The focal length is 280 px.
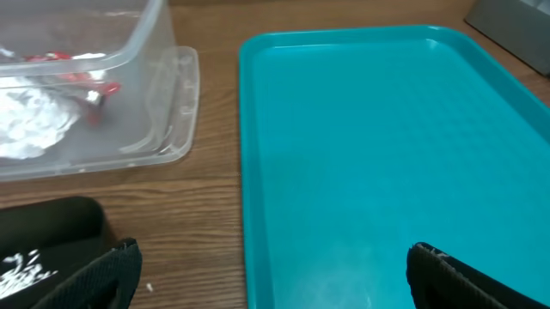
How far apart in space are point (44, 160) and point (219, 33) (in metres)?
0.277

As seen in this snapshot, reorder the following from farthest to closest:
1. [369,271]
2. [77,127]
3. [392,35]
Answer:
1. [392,35]
2. [77,127]
3. [369,271]

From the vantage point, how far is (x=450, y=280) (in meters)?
0.073

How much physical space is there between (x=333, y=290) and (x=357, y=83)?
23.2cm

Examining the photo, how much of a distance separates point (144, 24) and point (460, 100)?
318mm

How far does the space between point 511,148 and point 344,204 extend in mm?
177

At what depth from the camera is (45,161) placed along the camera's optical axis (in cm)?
24.3

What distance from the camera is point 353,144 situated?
10.39 inches

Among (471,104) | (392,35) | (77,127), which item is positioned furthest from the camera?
(392,35)

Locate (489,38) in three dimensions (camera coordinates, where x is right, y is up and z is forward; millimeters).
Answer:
(314, 173, 406)

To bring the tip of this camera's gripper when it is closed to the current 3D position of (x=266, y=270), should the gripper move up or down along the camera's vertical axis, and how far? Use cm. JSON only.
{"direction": "down", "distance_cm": 4.4}

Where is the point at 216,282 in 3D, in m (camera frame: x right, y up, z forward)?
(-0.039, -0.085, 0.186)

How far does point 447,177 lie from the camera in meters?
0.239

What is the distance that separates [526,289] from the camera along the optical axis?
7.11 inches

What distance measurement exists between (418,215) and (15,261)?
0.959ft

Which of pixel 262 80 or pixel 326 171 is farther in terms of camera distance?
pixel 262 80

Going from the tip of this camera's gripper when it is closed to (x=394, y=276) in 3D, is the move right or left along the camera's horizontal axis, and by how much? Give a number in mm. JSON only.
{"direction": "right", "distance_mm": 81}

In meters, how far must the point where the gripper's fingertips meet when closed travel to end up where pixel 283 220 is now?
0.119

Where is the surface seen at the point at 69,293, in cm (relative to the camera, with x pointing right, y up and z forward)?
(-4.7, -3.2, 6.3)

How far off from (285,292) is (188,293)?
63 mm

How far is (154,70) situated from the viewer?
0.769 feet

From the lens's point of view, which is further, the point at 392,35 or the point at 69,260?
the point at 392,35

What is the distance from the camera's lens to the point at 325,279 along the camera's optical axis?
186mm

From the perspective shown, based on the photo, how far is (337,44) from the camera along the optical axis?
38.0 centimetres

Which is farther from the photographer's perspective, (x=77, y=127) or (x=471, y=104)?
(x=471, y=104)

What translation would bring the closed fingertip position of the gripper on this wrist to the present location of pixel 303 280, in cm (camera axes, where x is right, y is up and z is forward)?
(2.0, -5.0, 9.1)

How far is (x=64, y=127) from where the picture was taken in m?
0.241
